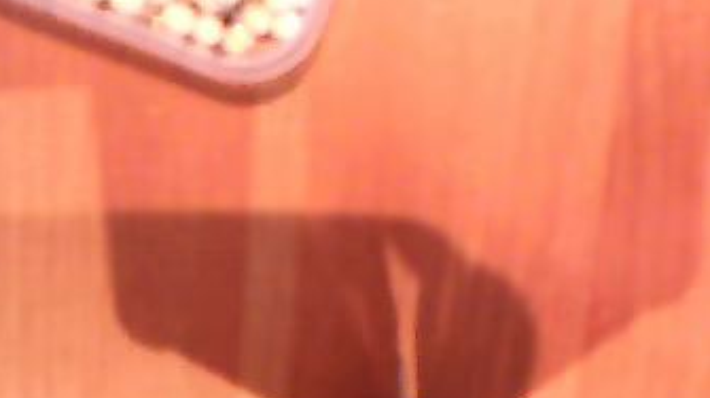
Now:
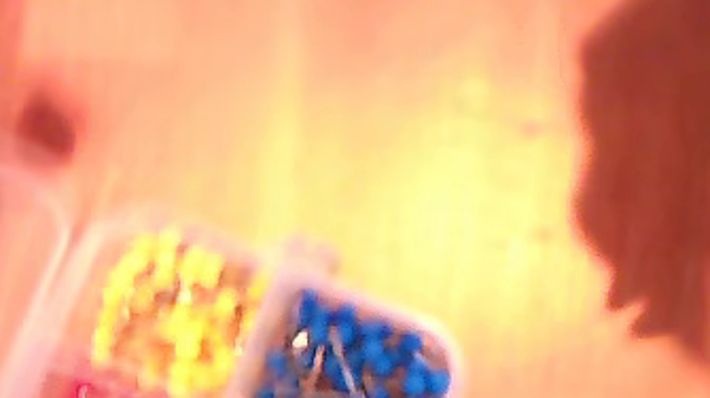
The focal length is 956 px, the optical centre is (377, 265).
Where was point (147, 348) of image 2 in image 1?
out of view
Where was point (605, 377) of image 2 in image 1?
out of view
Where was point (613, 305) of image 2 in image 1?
out of view
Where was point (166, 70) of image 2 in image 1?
out of view
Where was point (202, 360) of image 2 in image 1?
out of view
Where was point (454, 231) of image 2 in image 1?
out of view
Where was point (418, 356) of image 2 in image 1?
out of view
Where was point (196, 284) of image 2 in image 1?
out of view
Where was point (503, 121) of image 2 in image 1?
out of view
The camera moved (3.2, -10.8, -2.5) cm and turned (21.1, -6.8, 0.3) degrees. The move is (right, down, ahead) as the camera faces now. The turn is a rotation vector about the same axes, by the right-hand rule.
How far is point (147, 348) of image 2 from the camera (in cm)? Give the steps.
Match in image 1: out of view, so can't triangulate
Depth: about 15.7 cm
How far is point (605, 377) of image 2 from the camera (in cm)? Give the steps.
Match in image 1: out of view, so can't triangulate
Depth: about 15.9 cm
